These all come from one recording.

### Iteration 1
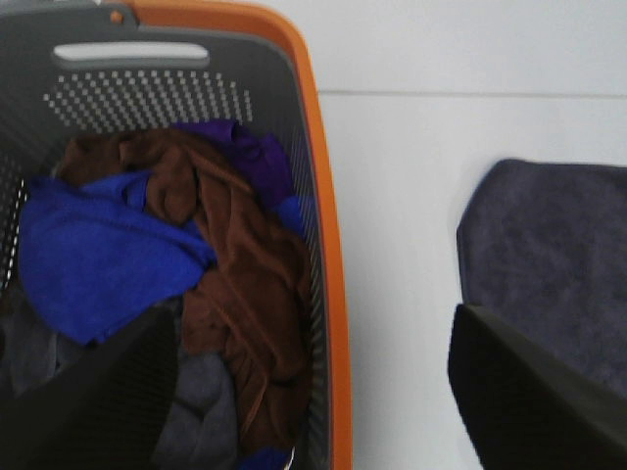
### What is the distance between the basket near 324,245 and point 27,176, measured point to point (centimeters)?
~30.8 cm

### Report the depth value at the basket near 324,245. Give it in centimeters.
~27.5 cm

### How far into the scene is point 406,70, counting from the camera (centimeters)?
~54.5 cm

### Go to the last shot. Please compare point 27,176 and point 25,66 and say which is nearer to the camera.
Point 25,66

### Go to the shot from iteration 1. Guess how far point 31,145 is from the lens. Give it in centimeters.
~43.3 cm


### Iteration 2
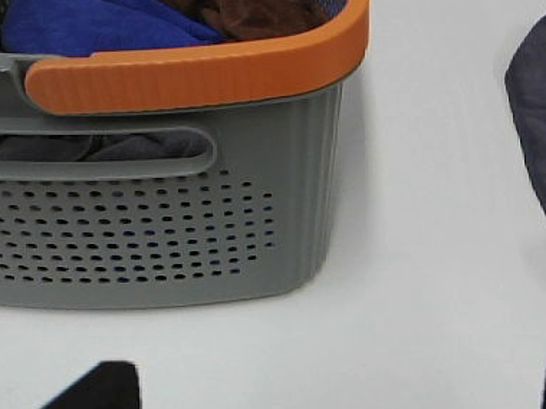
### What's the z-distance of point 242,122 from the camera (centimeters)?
~31.8 cm

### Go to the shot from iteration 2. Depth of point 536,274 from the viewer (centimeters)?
~44.6 cm

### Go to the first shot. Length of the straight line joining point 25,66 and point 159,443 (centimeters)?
~29.2 cm

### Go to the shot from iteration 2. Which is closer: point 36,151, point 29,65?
Point 29,65

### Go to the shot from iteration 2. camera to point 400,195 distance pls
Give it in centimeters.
~49.7 cm

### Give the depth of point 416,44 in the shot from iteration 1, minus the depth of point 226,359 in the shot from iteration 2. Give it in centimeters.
14.7 cm

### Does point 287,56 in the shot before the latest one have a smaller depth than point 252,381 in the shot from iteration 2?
Yes

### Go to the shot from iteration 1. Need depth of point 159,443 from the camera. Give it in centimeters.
~33.9 cm

